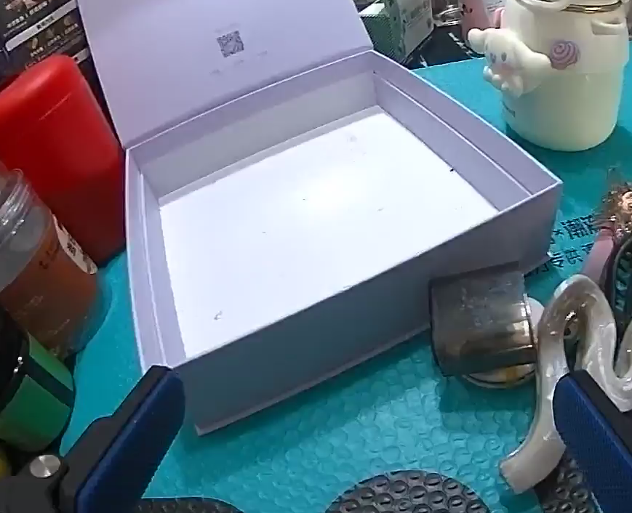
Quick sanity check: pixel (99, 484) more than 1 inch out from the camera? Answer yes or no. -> yes
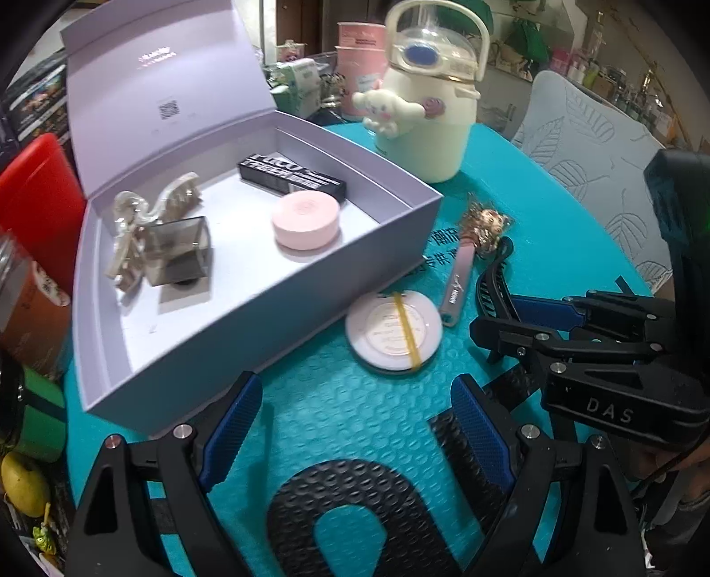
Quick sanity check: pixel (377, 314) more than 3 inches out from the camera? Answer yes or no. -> yes
